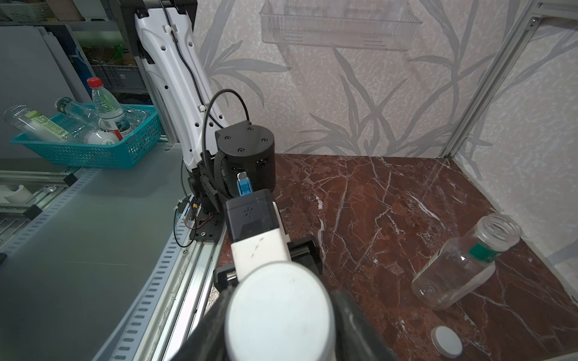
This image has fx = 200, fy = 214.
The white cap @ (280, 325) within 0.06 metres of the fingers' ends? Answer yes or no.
Yes.
